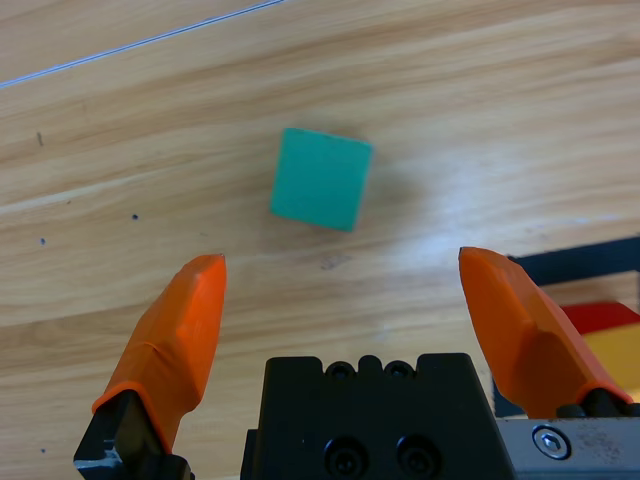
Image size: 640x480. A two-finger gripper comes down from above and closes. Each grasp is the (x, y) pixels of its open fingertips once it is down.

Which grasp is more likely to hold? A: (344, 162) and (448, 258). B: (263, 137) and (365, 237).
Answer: B

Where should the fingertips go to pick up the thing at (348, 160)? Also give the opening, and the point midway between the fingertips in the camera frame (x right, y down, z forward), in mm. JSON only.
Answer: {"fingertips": [[268, 160], [385, 187]], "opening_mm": 62, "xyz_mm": [4, -36, 204]}

